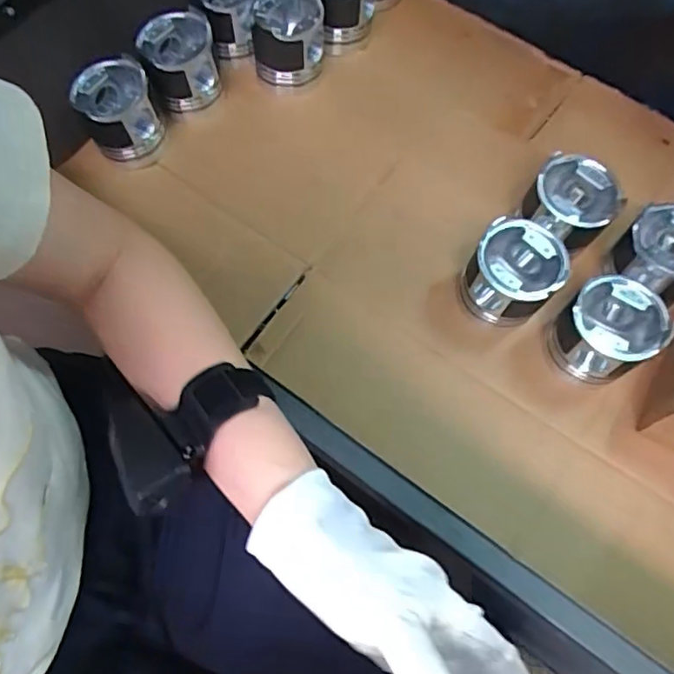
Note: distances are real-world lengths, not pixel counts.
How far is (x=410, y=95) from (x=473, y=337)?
1.362 feet

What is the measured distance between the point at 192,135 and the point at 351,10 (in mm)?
281

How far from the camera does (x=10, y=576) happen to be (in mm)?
281

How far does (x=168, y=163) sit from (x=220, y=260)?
0.179 m

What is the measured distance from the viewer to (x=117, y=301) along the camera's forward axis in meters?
0.364

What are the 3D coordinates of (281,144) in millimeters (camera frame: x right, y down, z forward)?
(-81, -276, 849)

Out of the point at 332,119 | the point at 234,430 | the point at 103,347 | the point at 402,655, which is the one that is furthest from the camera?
the point at 332,119

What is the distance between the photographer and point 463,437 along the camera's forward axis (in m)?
0.716

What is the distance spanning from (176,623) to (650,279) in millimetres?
624

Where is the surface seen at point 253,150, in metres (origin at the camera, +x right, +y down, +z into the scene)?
(-0.119, -0.265, 0.838)

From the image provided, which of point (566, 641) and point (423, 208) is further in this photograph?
point (423, 208)

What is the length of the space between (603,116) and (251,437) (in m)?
0.798

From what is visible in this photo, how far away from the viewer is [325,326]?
75.8 centimetres

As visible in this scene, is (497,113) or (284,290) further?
(497,113)

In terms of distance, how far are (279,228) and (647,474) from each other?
52.3 centimetres

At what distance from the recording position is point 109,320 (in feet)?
1.211

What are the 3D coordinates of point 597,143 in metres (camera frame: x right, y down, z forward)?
(0.381, -0.282, 0.888)

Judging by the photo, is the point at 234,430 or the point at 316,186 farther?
the point at 316,186

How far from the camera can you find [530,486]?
0.685 metres

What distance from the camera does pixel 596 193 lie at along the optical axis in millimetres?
736

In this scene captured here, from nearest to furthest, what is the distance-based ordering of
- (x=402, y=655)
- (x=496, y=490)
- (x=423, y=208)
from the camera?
(x=402, y=655) → (x=496, y=490) → (x=423, y=208)

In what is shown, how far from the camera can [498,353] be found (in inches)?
28.59

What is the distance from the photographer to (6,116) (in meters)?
0.279
